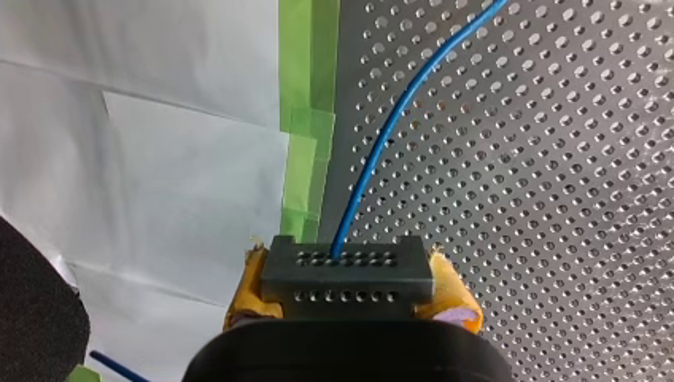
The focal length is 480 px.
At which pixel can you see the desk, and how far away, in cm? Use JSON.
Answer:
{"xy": [557, 198], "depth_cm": 43.0}

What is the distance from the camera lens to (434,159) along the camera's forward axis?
1.416ft

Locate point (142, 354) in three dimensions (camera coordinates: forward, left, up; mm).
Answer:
(642, 263, -200)

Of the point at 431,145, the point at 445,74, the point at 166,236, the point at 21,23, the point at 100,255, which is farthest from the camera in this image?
the point at 100,255

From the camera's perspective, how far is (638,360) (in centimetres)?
49.8

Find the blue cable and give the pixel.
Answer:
(382,144)

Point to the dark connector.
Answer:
[347, 276]

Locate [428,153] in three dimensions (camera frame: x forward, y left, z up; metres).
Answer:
(0.429, -0.080, 0.046)

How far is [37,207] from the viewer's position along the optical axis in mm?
567

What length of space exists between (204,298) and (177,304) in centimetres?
4.2

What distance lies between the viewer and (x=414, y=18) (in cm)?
38.0

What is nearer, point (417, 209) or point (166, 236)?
point (417, 209)

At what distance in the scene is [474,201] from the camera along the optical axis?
1.455 ft

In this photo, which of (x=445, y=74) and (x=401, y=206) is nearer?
(x=445, y=74)

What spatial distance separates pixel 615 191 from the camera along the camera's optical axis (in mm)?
417

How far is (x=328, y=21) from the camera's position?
0.391m

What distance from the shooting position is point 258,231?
0.507 m

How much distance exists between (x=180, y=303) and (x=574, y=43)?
0.497 m

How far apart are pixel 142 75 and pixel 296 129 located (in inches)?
6.10

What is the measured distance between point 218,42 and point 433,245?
0.902 ft
